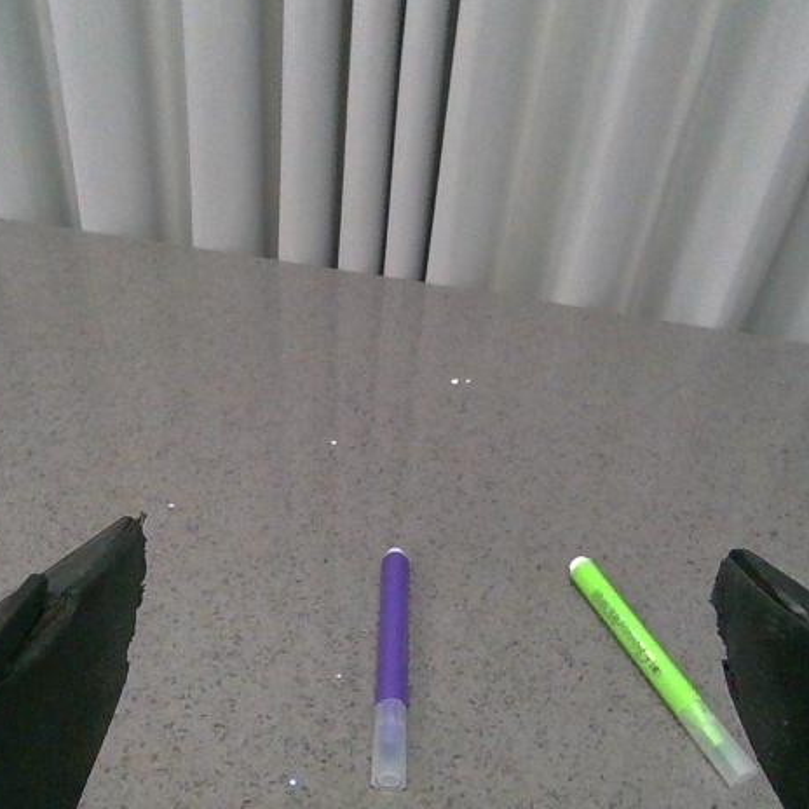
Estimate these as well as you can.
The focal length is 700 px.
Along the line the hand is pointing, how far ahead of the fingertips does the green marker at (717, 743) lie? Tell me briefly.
The gripper's remaining advance to be level with the green marker at (717, 743) is 117 millimetres.
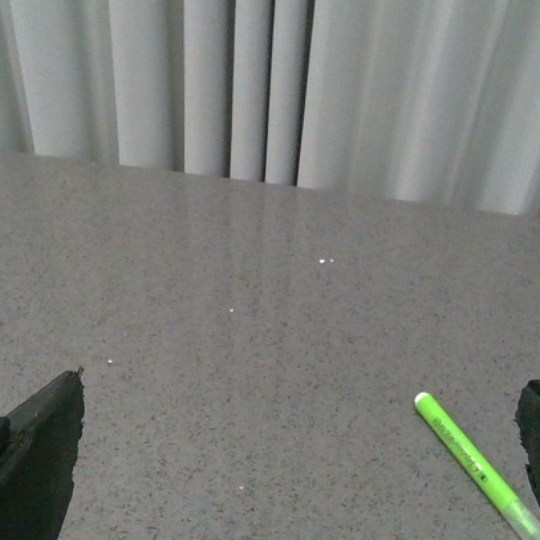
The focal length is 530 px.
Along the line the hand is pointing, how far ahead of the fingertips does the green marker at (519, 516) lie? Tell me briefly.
The gripper's remaining advance to be level with the green marker at (519, 516) is 127 millimetres.
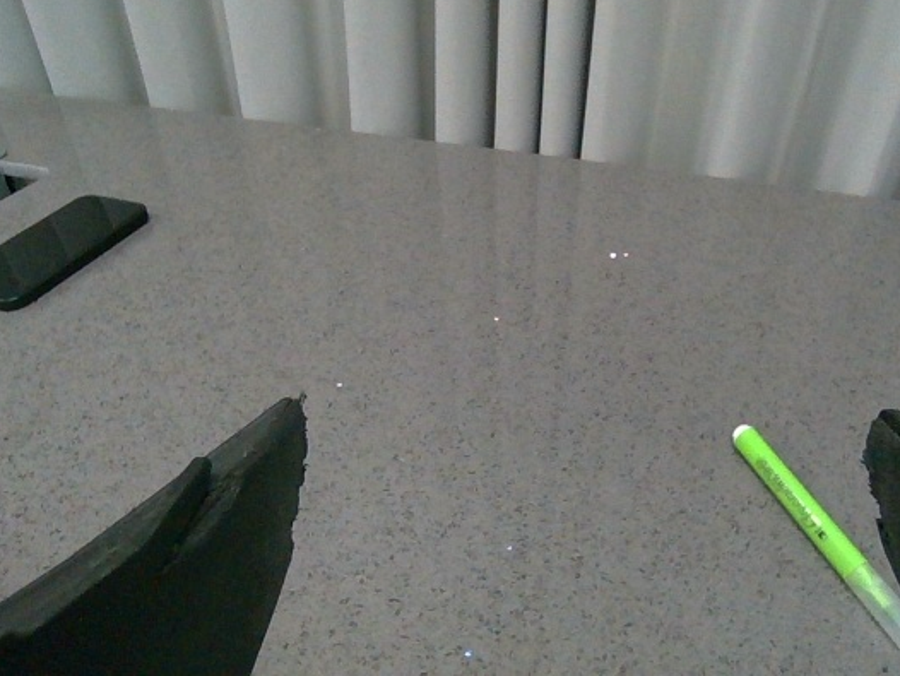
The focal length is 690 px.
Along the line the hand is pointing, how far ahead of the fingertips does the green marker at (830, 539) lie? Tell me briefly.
The gripper's remaining advance to be level with the green marker at (830, 539) is 150 millimetres.
